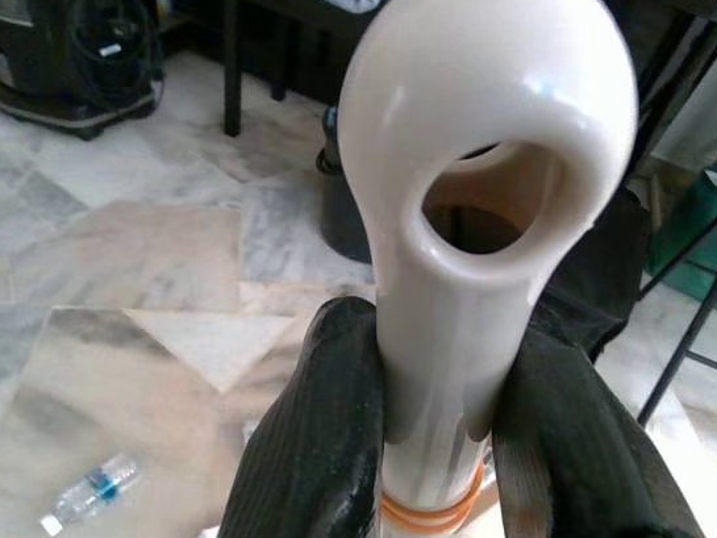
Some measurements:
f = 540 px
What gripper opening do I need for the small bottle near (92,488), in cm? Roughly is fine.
4
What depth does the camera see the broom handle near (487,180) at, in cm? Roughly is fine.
7
